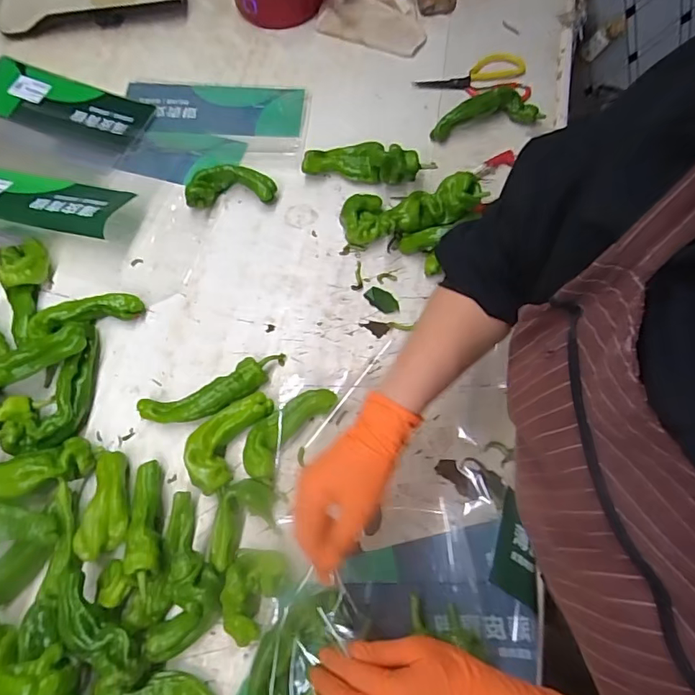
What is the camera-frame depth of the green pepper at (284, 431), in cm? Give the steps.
Edges: (324, 388), (252, 479)
Physical size across the line of sight ~ 13.5 cm
Size in pixels = sqrt((324 - 252)**2 + (479 - 388)**2) = 116 px
Focal length ~ 480 px
Distance from the camera = focal length * physical size / size in pixels = 480 * 13.5 / 116 = 55.9 cm
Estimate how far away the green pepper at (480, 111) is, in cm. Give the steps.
Edges: (429, 137), (543, 114)
Physical size across the line of sight ~ 17.8 cm
Size in pixels = sqrt((543 - 429)**2 + (137 - 114)**2) = 116 px
Distance from the camera = focal length * physical size / size in pixels = 480 * 17.8 / 116 = 73.7 cm
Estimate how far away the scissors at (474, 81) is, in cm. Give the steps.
Edges: (413, 82), (531, 92)
Physical size across the line of sight ~ 19.3 cm
Size in pixels = sqrt((531 - 413)**2 + (92 - 82)**2) = 118 px
Distance from the camera = focal length * physical size / size in pixels = 480 * 19.3 / 118 = 78.5 cm
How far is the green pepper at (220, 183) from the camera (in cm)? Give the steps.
Edges: (184, 190), (276, 184)
Physical size across the line of sight ~ 13.3 cm
Size in pixels = sqrt((276 - 184)**2 + (190 - 184)**2) = 92 px
Distance from the camera = focal length * physical size / size in pixels = 480 * 13.3 / 92 = 69.4 cm
